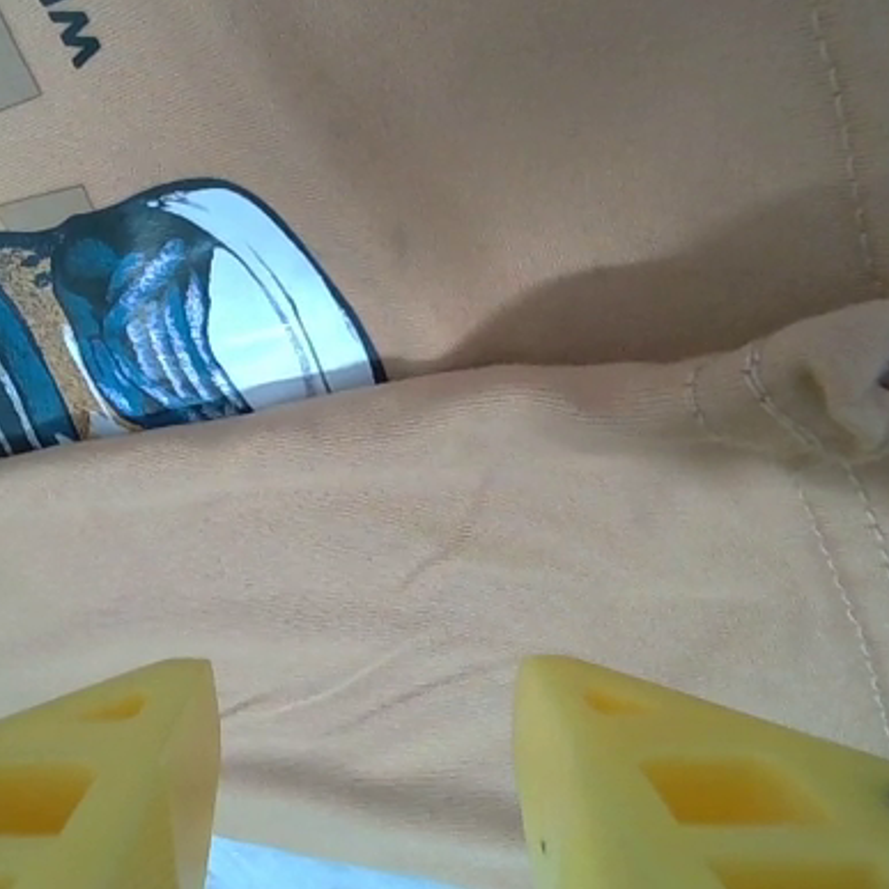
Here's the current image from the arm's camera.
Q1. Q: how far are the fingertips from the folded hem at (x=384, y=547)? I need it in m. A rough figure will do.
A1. approx. 0.05 m

